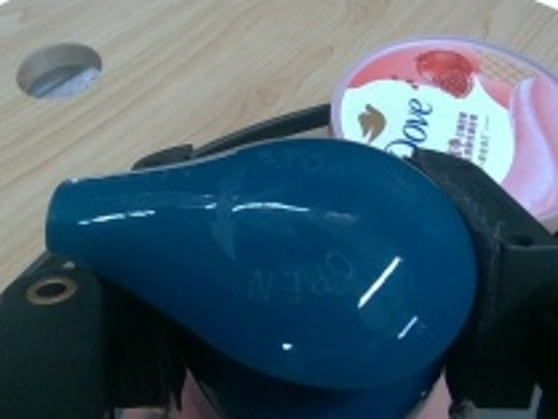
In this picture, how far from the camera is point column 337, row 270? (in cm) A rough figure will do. 7 centimetres.
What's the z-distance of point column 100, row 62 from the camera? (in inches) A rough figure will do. 13 inches.
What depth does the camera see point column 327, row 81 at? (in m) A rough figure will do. 0.33 metres.
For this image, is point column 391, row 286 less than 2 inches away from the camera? No.
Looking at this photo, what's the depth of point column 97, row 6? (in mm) 369 millimetres.
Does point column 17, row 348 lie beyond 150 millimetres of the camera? No.
